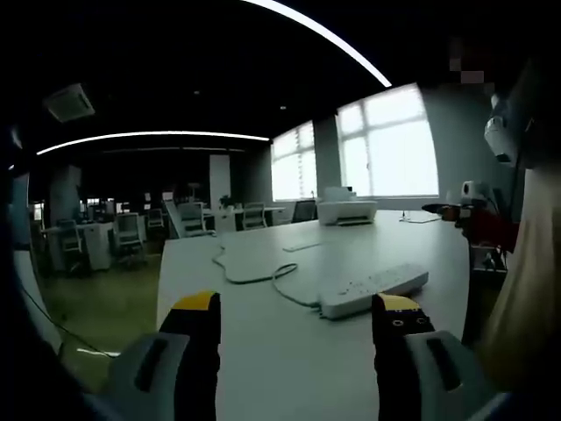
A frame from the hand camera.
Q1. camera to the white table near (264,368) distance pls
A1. About 0.15 m.

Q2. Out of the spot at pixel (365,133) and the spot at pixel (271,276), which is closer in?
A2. The closer one is the spot at pixel (271,276).

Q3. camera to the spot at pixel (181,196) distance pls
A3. 4.94 m or so.

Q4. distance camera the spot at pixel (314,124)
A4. Looks like 3.63 m.

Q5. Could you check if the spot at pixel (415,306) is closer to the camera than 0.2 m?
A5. yes

